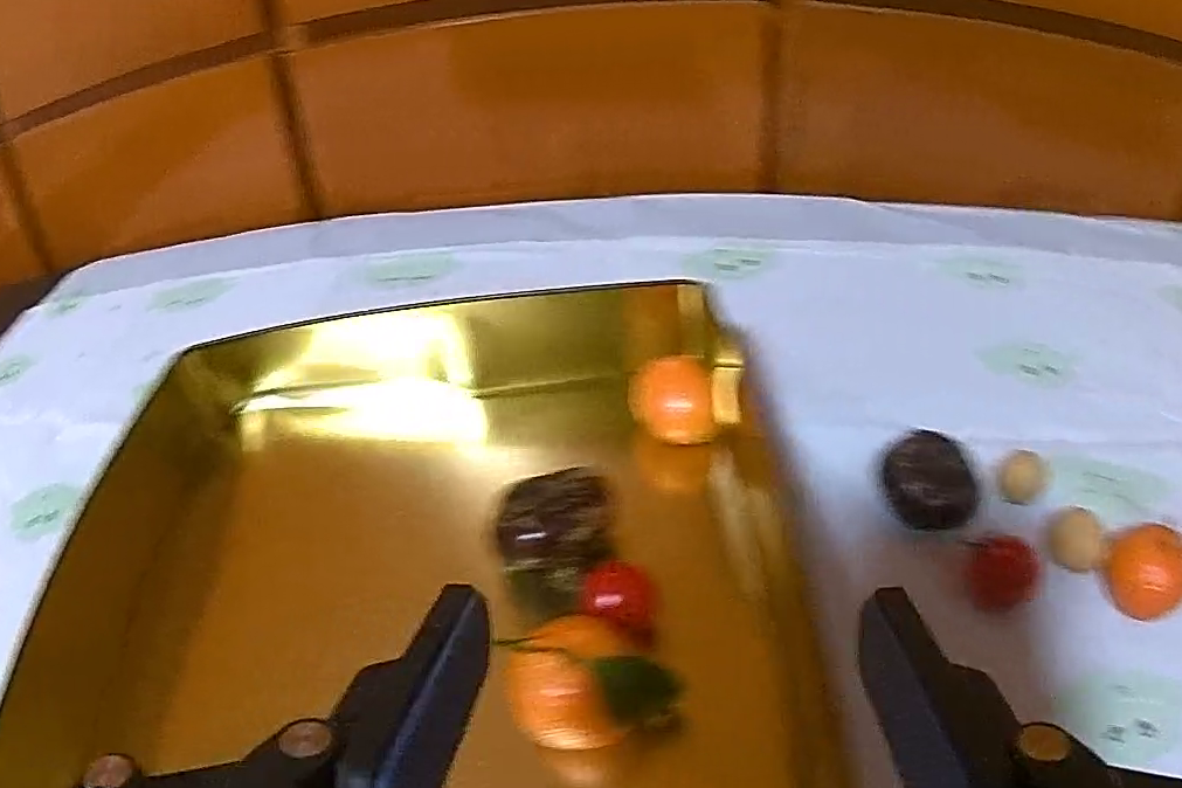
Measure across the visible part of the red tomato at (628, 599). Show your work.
Physical span ≈ 2.7 cm
Endpoints: (586, 576), (656, 614)
Span in the image = √((656 - 586)² + (614 - 576)²) = 80 px
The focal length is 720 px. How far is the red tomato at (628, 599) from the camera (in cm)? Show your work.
Depth = focal length × physical span / span in the image = 720 × 2.7 / 80 = 24.3 cm
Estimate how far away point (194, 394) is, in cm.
31.3
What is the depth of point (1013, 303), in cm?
41.4
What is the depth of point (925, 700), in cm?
8.4
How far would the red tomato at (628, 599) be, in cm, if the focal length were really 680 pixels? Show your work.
Depth = focal length × physical span / span in the image = 680 × 2.7 / 80 = 23.0 cm
